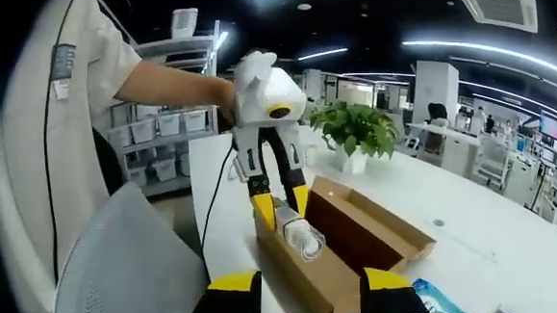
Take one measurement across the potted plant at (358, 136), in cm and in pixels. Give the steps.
Actual span ≈ 23.6 cm
Edges: (341, 102), (368, 156)
Span in pixels = sqrt((368 - 341)^2 + (156 - 102)^2) = 60 px
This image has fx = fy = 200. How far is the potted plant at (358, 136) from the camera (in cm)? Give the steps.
Depth = focal length * actual span / span in pixels = 200 * 23.6 / 60 = 78.7 cm
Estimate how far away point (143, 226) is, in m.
0.224
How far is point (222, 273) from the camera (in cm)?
35.1
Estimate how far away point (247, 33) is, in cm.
354.1
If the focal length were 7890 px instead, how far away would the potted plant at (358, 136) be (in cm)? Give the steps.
Depth = focal length * actual span / span in pixels = 7890 * 23.6 / 60 = 3103.4 cm
